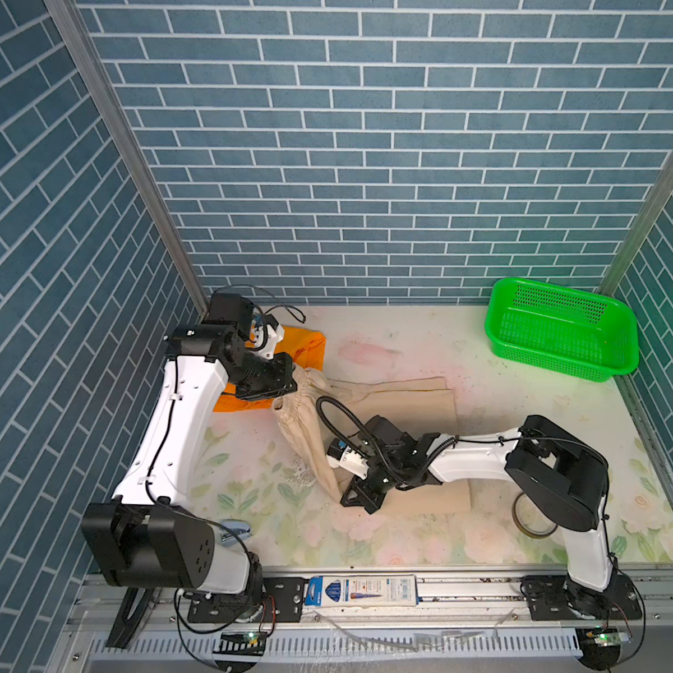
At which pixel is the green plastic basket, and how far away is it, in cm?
(574, 333), 118.0 cm
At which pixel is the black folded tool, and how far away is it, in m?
(124, 628), 0.704 m
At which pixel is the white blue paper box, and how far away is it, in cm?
(321, 590), 75.3 cm
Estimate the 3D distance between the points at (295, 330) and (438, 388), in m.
0.434
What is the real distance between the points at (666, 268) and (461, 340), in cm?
51.9
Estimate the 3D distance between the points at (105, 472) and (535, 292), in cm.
114.0
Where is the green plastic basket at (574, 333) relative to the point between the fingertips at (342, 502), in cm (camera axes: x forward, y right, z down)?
32.4, 62.8, -35.9
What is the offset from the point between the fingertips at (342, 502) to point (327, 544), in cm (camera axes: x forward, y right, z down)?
-3.8, -2.7, 6.9
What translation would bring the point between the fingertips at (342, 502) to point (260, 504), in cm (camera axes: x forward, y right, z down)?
1.4, -17.5, 0.9
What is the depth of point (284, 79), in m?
0.816
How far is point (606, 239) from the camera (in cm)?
111.3
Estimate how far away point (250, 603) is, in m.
0.686
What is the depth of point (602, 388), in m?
1.073
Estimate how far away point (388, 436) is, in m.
0.736
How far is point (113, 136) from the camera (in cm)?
87.1
